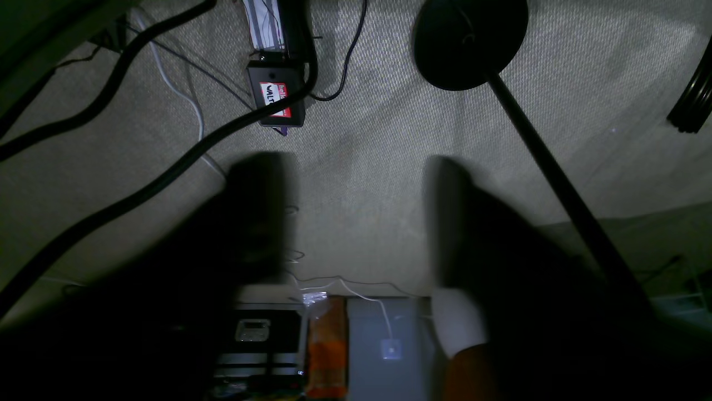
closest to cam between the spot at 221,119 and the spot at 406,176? spot at 221,119
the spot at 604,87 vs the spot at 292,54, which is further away spot at 604,87
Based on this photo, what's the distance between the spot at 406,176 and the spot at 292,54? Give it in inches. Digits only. 18.6
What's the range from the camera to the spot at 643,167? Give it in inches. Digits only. 35.9
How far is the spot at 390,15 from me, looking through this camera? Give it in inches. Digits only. 22.5
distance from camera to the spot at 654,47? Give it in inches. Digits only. 25.0
